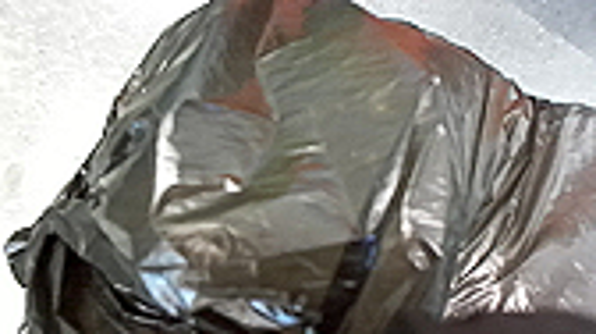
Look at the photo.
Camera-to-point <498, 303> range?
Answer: 12.3 cm
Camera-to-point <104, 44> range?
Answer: 54.1 cm
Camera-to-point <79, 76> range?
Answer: 54.2 cm
